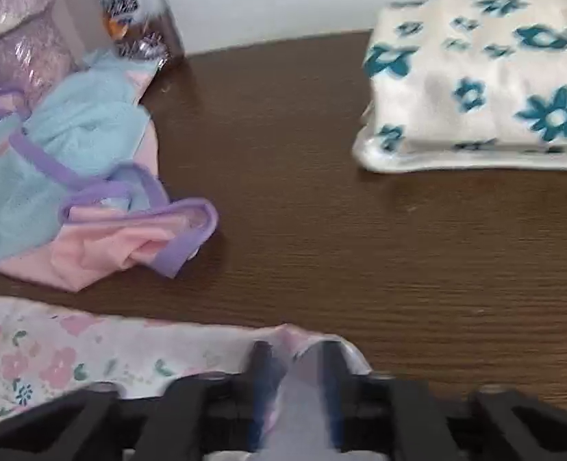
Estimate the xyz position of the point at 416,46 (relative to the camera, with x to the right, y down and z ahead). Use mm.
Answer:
(65, -91, 234)

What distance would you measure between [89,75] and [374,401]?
0.396 meters

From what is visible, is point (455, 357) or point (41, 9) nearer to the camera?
point (455, 357)

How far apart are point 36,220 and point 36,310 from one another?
0.097 metres

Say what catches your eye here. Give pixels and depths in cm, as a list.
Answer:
- garment (58, 349): 19.7 cm

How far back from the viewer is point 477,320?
0.582 feet

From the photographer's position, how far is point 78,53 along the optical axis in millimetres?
500

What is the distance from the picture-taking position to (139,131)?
0.339 metres

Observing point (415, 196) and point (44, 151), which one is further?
point (44, 151)

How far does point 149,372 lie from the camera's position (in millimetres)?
181

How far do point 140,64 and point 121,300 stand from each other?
261mm

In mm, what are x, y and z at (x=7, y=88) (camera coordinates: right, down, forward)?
(-258, -131, 415)

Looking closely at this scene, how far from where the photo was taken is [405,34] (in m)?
0.246

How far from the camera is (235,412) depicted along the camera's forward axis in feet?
0.292

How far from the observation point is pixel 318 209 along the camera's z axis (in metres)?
0.248

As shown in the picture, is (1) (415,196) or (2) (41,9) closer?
(1) (415,196)

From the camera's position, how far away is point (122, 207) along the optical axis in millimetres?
266

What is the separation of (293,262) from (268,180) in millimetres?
68
